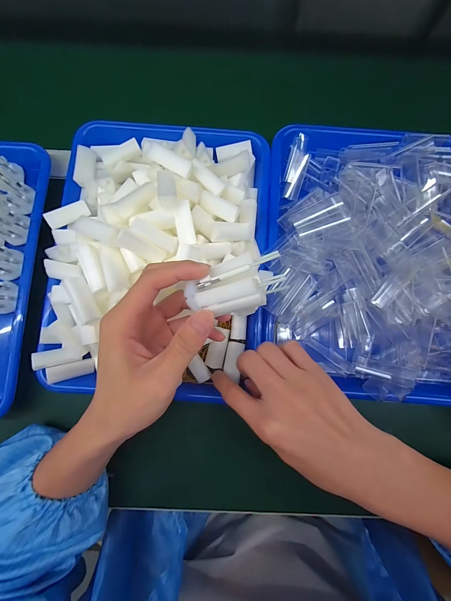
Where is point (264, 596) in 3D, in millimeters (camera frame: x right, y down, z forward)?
(48, 359, 310)

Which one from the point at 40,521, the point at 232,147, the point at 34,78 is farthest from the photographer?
the point at 34,78

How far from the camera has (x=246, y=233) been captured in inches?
11.34

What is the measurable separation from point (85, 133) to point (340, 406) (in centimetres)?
41.7

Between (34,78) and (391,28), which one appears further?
(391,28)

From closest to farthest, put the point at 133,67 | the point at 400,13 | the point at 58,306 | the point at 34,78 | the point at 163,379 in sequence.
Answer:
the point at 163,379 < the point at 58,306 < the point at 34,78 < the point at 133,67 < the point at 400,13

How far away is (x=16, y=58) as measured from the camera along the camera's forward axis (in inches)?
29.38

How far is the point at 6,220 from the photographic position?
0.30 m

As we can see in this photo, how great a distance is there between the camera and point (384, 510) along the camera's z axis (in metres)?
0.19

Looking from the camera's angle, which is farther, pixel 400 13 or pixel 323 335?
pixel 400 13

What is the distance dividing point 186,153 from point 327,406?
0.28m

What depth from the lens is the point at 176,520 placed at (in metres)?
0.31

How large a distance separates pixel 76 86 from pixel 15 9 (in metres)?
0.19

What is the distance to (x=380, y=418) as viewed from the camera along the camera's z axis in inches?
15.51

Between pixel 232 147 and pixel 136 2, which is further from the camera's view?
pixel 136 2

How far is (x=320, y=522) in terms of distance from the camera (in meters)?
0.42

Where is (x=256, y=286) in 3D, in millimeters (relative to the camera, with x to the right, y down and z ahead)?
(21, -10, 175)

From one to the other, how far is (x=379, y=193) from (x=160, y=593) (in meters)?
0.44

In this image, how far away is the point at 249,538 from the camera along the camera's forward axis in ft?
1.16

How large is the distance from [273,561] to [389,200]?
1.562 feet

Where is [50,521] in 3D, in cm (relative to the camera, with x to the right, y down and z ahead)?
(-14.9, 18.8, 21.7)

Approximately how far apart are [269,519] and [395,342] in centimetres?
30.7

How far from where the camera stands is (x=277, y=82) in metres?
1.39
